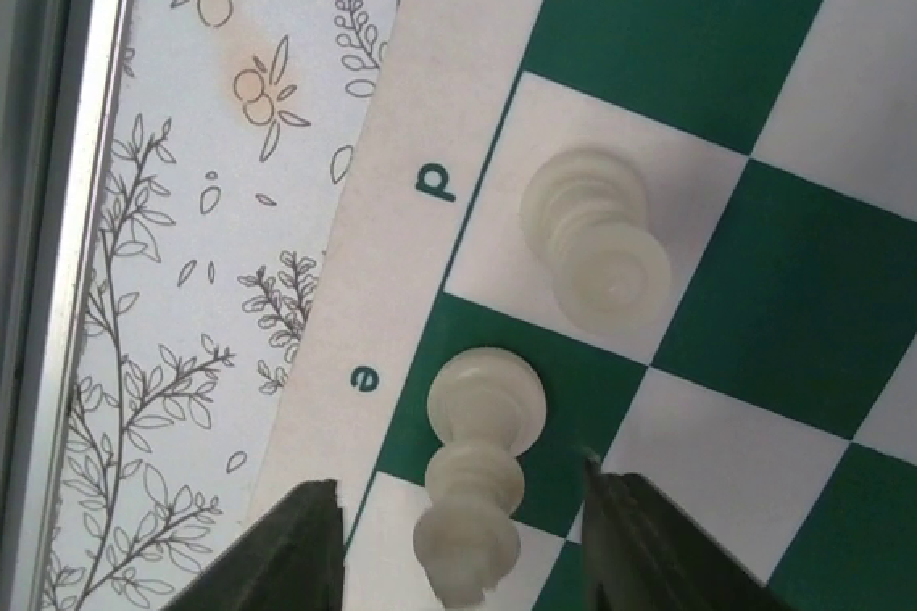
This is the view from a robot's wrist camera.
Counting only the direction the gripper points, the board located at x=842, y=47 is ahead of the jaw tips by 3.3 centimeters.
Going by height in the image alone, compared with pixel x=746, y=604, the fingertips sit higher.
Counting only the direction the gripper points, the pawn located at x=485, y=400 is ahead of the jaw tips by 1.6 centimeters.
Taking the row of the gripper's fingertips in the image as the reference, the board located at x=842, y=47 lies above it.
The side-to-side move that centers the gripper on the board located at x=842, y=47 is 5.2 centimeters right.
